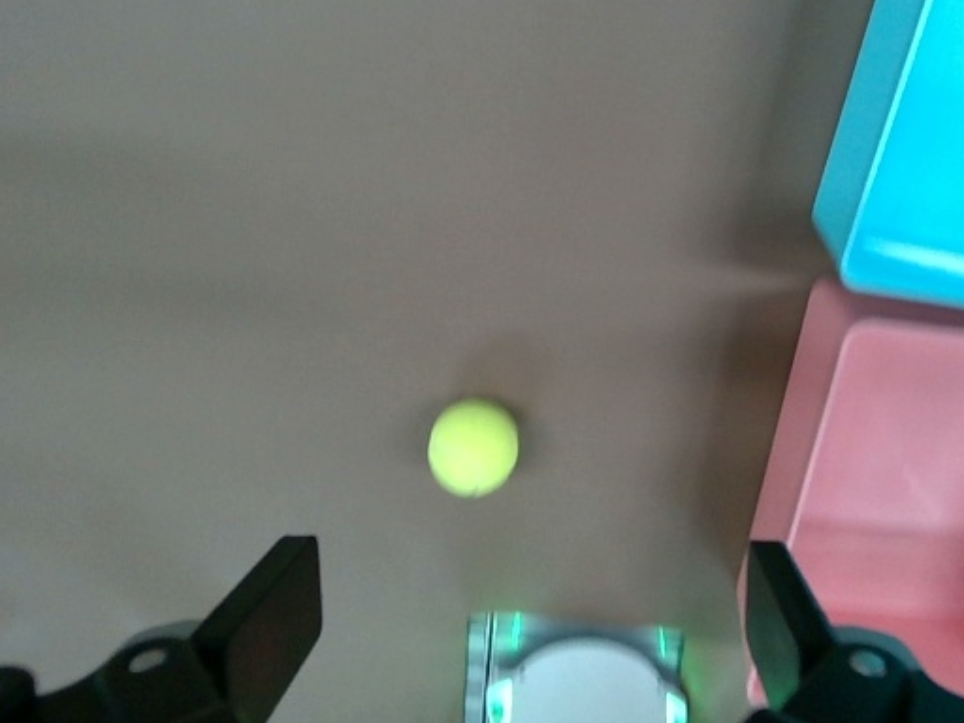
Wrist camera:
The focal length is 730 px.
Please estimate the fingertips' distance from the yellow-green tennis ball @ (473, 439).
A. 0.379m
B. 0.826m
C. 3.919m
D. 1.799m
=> A. 0.379m
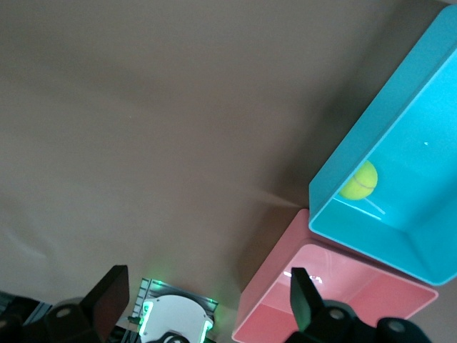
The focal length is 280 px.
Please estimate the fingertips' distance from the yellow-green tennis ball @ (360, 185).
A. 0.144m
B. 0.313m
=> B. 0.313m
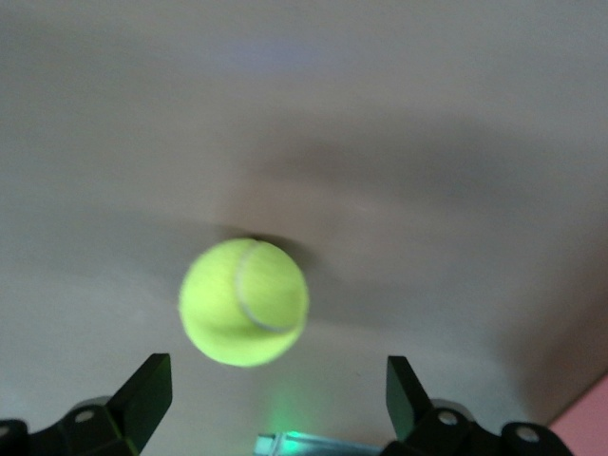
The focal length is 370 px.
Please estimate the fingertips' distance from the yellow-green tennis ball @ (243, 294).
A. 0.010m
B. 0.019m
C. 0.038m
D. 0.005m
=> C. 0.038m
